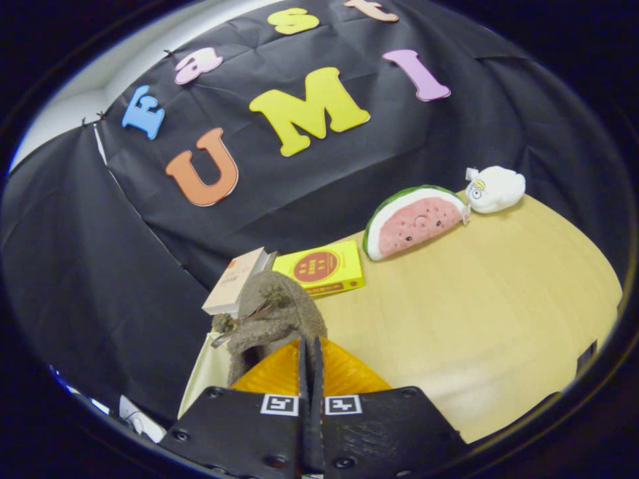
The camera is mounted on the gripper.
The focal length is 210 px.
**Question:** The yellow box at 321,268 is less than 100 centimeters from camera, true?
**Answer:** yes

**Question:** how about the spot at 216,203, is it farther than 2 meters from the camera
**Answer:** no

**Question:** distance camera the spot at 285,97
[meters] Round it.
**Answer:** ~0.59 meters

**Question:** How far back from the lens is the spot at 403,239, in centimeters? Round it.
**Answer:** ~52 centimeters

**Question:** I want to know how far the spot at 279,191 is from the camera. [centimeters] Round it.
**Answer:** ~79 centimeters

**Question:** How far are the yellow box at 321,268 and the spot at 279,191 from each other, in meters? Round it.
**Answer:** ~0.41 meters

